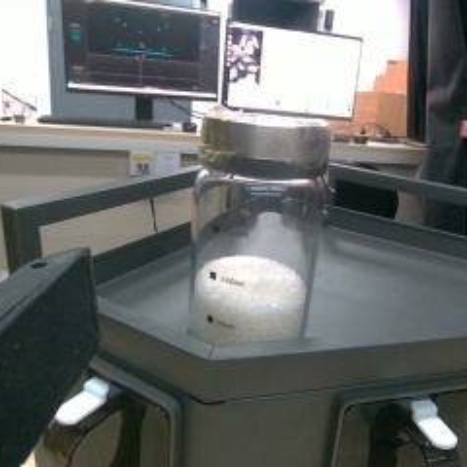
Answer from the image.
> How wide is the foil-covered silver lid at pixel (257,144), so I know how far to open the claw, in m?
~0.025 m
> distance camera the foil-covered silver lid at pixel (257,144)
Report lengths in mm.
~171 mm
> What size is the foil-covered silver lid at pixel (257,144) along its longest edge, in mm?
~55 mm
